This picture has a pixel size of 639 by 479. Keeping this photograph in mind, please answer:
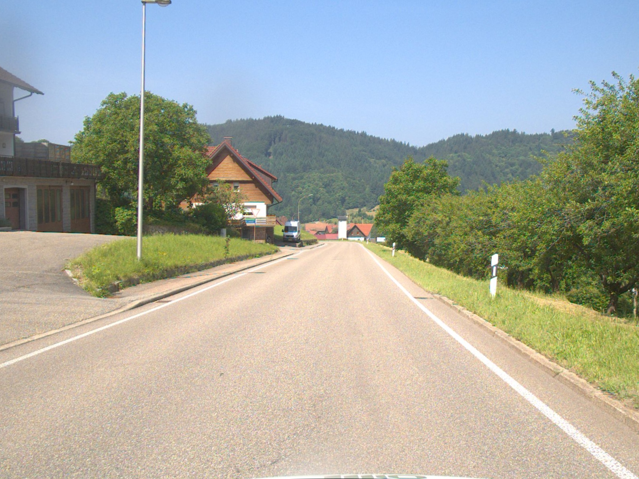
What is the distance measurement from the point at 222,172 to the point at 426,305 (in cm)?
6396

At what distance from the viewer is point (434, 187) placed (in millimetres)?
55693

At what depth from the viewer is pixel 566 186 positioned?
820 inches

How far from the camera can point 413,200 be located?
55400mm

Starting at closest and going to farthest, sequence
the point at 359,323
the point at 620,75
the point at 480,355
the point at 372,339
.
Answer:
1. the point at 480,355
2. the point at 372,339
3. the point at 359,323
4. the point at 620,75

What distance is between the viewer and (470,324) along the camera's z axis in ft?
37.4

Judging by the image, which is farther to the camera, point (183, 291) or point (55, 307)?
point (183, 291)

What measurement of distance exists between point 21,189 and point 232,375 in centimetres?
3936

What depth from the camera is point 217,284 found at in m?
21.2

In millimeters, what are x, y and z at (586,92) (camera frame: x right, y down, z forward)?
(6220, -3286, 14842)

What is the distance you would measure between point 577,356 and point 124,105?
2049 inches

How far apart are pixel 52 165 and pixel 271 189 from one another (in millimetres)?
34375

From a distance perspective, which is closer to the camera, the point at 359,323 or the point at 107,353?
the point at 107,353

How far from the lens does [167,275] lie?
22.4 m

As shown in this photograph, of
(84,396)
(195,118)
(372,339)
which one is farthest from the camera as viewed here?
(195,118)

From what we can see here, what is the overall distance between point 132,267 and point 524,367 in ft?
47.7

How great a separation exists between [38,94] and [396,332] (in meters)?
40.3

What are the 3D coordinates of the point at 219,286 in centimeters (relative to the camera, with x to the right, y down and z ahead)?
(-316, 141, 2064)

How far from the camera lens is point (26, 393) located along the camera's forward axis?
663cm

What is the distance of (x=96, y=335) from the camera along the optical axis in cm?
1041

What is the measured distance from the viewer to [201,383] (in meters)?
6.76

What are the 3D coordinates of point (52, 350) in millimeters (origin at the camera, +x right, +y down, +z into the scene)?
(-3660, 1456, 8992)
